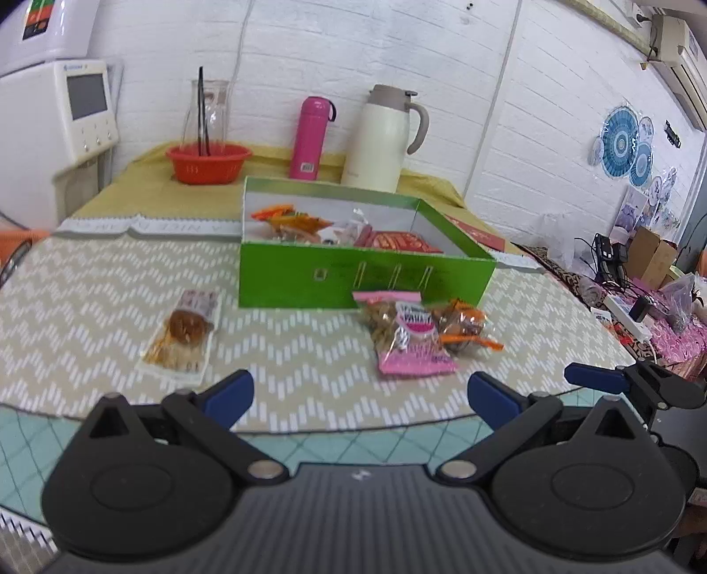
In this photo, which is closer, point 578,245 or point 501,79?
point 501,79

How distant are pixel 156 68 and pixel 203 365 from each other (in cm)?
72.2

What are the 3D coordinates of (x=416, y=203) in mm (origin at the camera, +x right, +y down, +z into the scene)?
(85, -146, 514)

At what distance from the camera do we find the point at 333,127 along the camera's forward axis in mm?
710

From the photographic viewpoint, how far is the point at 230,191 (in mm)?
542

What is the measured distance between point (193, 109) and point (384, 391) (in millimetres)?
591

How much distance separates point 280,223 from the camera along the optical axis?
0.38 meters

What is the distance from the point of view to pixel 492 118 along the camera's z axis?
77.5 cm

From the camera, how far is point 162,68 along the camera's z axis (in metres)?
0.51

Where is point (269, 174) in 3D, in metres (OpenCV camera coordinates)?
(-0.213, -0.268, 0.686)

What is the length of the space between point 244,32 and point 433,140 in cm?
55.0

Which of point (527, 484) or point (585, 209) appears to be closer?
point (527, 484)

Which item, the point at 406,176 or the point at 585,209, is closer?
the point at 406,176

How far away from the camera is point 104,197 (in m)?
0.43

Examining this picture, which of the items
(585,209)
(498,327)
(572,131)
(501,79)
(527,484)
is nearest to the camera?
(527,484)

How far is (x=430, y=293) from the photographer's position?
0.35 meters

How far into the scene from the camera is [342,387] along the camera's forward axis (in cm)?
24.4

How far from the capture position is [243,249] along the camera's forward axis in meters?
0.26

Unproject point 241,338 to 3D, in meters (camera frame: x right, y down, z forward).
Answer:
(-0.102, 0.038, 0.258)

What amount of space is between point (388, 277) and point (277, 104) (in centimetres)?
57.3

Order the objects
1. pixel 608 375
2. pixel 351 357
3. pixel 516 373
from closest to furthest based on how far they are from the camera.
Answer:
pixel 608 375 → pixel 351 357 → pixel 516 373

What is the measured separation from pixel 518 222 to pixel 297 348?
98.0cm

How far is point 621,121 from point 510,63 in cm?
63.0
